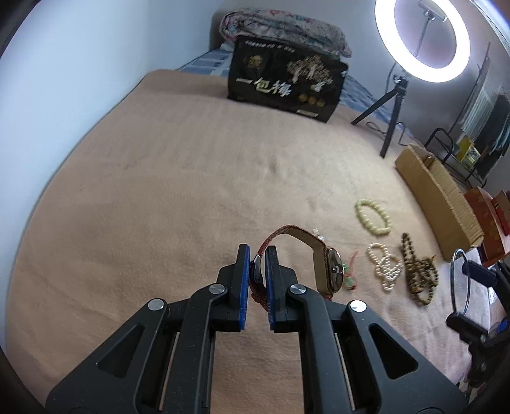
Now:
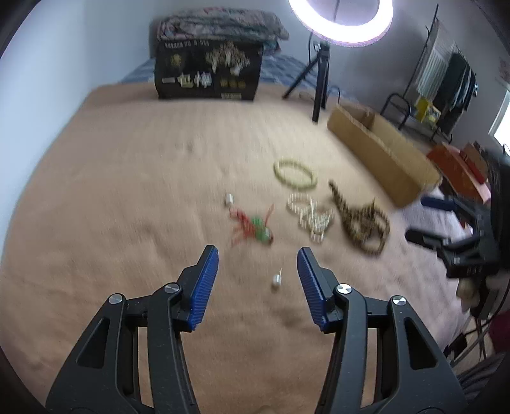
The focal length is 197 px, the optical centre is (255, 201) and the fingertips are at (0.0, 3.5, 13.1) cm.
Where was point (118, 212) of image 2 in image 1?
[190, 233]
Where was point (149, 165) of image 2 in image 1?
[227, 179]
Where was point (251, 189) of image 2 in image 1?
[337, 229]
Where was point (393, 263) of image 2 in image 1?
[434, 314]
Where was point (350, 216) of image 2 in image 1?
[414, 268]
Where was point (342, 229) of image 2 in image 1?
[405, 279]
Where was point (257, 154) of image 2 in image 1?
[340, 189]
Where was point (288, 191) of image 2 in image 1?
[367, 235]
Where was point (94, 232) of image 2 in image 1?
[154, 251]
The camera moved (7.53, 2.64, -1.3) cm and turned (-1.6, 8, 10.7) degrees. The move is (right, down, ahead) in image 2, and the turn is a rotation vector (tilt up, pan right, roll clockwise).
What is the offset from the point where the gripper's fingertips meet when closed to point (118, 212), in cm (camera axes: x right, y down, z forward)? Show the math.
Match in image 1: (190, 233)
Lens distortion: too large to triangulate
Depth ~ 18.4 cm
Right of the camera ~ -15.5 cm
Down from the camera ~ 1.2 cm
Offset = (right, down, depth) - fingertips = (-15.5, 1.2, 18.4) - (0.0, 3.5, 13.1) = (-15.5, -2.3, 5.3) cm
Would closing now pinch that exact spot? no
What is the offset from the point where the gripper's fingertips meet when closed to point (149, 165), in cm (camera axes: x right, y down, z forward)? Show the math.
Match in image 1: (227, 179)
Lens distortion: too large to triangulate
Depth ~ 23.6 cm
Right of the camera ~ -14.4 cm
Down from the camera ~ -4.9 cm
Offset = (right, down, depth) - fingertips = (-14.4, -4.9, 23.6) - (0.0, 3.5, 13.1) = (-14.4, -8.4, 10.5) cm
Would closing now pinch that exact spot? no
